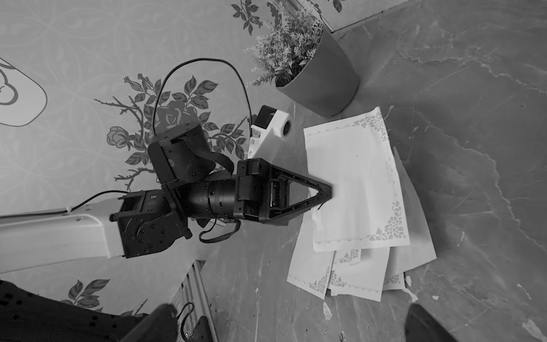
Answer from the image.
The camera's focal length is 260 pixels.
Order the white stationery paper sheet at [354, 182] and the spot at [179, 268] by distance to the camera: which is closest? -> white stationery paper sheet at [354, 182]
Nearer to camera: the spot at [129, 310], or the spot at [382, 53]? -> spot at [382, 53]
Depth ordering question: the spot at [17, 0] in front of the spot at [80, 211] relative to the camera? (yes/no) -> no
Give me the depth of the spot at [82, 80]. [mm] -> 605
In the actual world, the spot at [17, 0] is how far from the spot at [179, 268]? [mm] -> 660
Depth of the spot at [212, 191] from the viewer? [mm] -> 305
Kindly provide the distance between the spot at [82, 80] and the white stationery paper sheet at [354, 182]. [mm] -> 637
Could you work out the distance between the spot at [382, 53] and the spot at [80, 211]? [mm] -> 531
